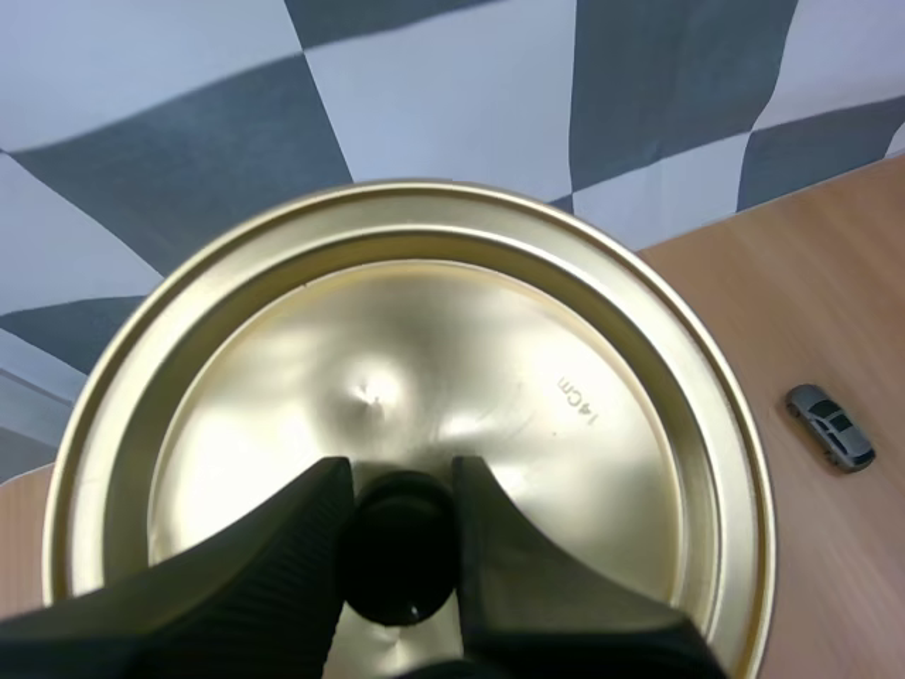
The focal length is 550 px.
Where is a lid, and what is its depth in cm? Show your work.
Pixel: (400, 324)
Opposite edges: (93, 376), (758, 446)
Apparent size = √((758 - 93)² + (446 - 376)²) = 669 px
Real size ≈ 16.6 cm
Distance from the camera = focal length × real size / apparent size = 550 × 16.6 / 669 = 13.6 cm
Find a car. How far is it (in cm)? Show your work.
Pixel: (846, 446)
Opposite edges: (817, 437), (846, 413)
Apparent size = √((846 - 817)² + (437 - 413)²) = 38 px
Real size ≈ 2.7 cm
Distance from the camera = focal length × real size / apparent size = 550 × 2.7 / 38 = 39.1 cm
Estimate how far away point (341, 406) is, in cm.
14.7
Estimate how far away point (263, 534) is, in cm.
8.4
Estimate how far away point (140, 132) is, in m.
0.283
